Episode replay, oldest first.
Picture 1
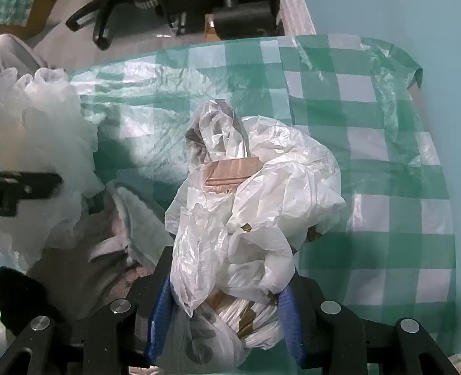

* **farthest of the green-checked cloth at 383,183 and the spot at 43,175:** The green-checked cloth at 383,183
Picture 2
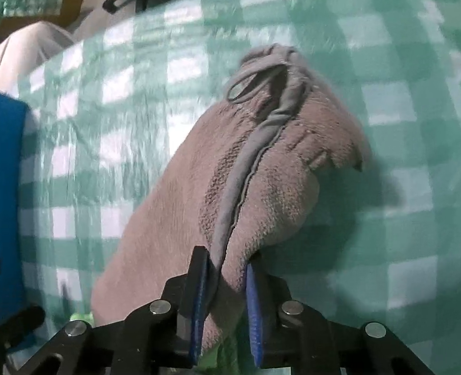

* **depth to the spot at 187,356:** 60 mm
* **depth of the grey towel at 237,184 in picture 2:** 113 mm
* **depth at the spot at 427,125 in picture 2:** 145 mm
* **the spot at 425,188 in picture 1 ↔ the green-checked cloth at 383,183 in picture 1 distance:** 48 mm
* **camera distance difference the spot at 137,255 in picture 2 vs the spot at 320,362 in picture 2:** 96 mm
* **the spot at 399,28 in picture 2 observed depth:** 153 mm
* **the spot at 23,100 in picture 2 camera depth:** 270 mm
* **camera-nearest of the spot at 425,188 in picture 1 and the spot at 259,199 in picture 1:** The spot at 259,199 in picture 1
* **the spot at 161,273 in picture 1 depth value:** 94 mm
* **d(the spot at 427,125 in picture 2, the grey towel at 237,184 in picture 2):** 139 mm
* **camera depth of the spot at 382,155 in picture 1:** 221 mm
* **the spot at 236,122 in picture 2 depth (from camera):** 121 mm
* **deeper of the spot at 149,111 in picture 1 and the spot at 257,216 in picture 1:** The spot at 149,111 in picture 1
